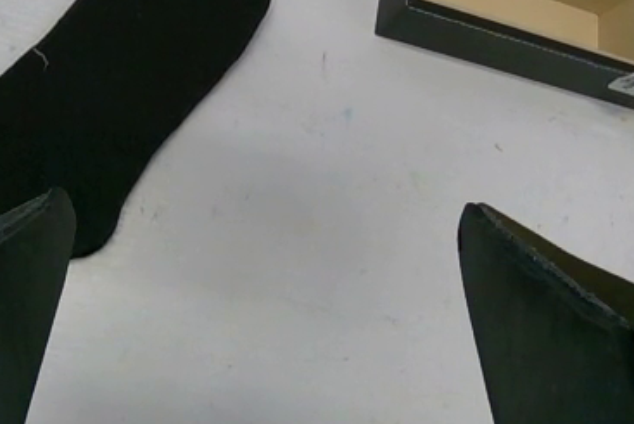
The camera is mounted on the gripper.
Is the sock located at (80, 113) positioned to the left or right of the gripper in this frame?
Left.
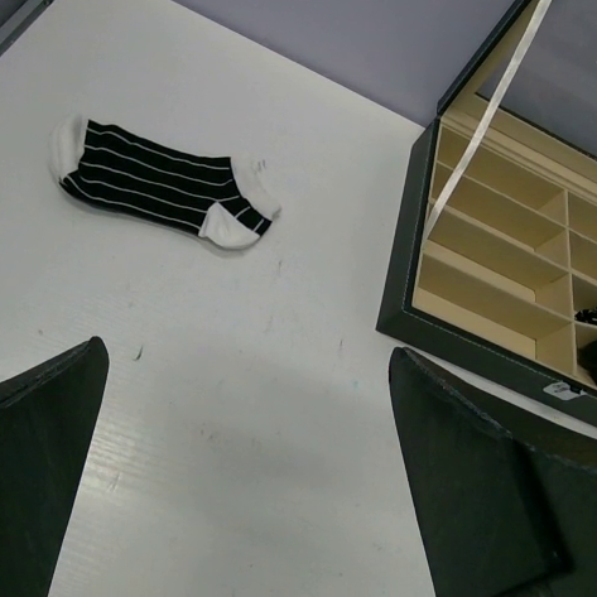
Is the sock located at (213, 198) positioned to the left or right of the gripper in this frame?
Left.
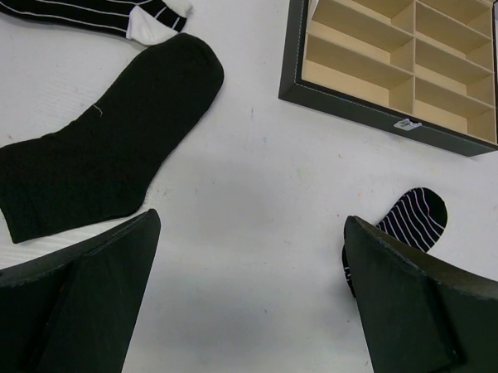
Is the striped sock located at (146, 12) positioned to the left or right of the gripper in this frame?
Left.
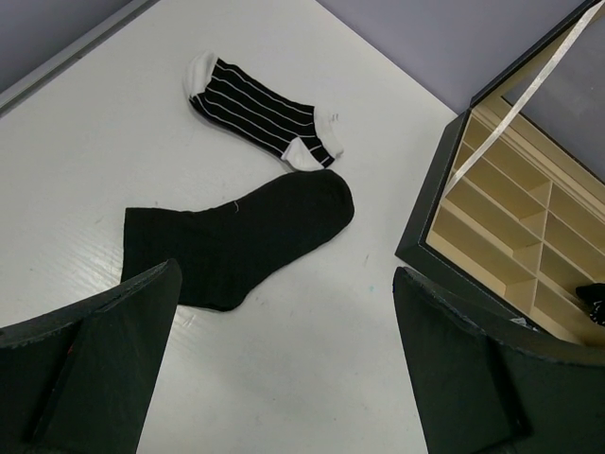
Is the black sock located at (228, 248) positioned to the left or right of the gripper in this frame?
Left.
